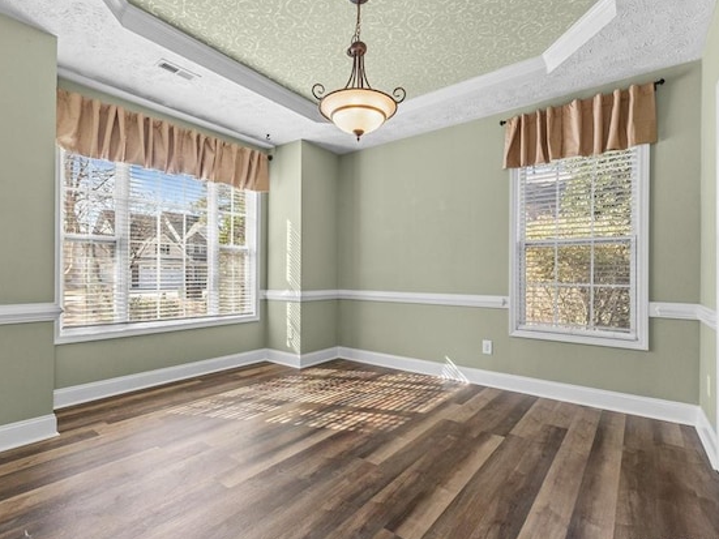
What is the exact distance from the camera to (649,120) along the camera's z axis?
3.00 m

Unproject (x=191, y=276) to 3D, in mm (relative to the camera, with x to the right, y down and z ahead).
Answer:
(-1809, 68, 4046)

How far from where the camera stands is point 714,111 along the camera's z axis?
242cm

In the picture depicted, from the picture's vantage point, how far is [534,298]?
3623mm

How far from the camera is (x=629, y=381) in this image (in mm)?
3100

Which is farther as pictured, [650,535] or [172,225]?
[172,225]

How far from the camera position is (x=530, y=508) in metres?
1.87

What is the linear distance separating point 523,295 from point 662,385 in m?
1.21

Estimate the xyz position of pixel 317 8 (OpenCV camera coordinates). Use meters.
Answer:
(-0.27, -1.69, 2.47)

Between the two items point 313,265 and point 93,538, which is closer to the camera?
point 93,538

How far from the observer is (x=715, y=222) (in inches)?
91.2

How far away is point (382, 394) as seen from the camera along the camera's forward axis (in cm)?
352

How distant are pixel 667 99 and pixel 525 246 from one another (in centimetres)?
151

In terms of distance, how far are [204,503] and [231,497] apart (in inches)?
5.0

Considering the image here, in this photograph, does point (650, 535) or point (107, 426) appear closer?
point (650, 535)

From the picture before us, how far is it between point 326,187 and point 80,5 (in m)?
2.94

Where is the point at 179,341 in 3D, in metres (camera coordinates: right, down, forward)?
(-1.86, 0.74, 3.90)

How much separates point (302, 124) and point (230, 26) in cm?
143

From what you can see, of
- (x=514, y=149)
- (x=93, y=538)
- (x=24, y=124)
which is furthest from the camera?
(x=514, y=149)

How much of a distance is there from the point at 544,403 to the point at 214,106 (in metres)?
4.05

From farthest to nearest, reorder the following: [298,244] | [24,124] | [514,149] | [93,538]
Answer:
[298,244], [514,149], [24,124], [93,538]

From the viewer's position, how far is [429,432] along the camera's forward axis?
2.71 metres

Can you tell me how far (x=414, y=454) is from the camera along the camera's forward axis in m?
2.38
